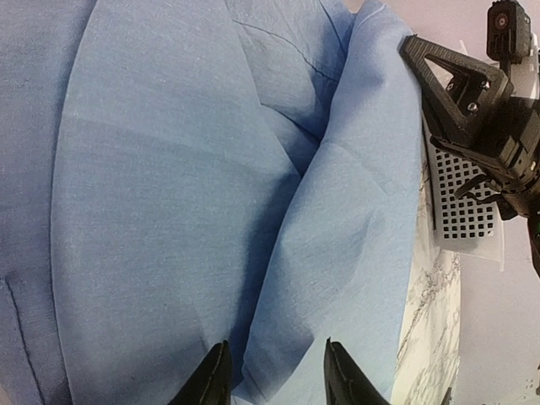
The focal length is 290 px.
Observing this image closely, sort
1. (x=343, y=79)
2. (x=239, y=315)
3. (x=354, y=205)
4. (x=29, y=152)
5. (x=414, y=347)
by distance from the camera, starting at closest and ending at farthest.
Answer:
(x=29, y=152), (x=239, y=315), (x=354, y=205), (x=343, y=79), (x=414, y=347)

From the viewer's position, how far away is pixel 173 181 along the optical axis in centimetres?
9.1

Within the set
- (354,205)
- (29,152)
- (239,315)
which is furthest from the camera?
(354,205)

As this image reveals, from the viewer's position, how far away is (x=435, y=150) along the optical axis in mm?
371

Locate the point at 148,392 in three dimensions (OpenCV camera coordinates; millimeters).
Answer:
(-45, 66, 80)

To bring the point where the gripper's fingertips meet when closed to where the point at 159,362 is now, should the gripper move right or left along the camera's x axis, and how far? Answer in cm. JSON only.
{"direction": "left", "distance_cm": 4.2}

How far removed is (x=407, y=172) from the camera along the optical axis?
0.16 meters

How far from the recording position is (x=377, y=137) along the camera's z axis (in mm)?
144

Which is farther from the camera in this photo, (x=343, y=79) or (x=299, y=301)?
(x=343, y=79)

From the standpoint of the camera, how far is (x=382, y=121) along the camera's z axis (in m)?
0.15

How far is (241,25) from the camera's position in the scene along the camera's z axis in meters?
0.12

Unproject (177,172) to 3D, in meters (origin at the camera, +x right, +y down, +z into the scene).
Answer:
(-0.033, -0.012, 0.092)

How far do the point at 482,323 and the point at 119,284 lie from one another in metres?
0.76

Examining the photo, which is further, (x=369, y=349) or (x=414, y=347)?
(x=414, y=347)

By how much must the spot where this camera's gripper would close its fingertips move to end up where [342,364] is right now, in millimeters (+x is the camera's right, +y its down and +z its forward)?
(19, -7, -19)

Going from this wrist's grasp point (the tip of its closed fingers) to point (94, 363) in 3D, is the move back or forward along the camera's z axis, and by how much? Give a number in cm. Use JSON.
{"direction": "back", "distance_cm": 2.5}

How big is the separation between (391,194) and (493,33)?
18.2 centimetres

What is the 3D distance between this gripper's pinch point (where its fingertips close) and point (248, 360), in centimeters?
2.6

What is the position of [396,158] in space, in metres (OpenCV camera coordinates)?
(0.070, -0.029, 0.154)

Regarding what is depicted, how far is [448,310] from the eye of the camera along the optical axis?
0.45 meters

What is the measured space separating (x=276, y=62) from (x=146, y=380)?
154mm

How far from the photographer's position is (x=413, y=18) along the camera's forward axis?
0.32 m

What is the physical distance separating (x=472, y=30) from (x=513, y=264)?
0.50 metres

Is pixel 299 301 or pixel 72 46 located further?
pixel 299 301

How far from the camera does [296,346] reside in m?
0.11
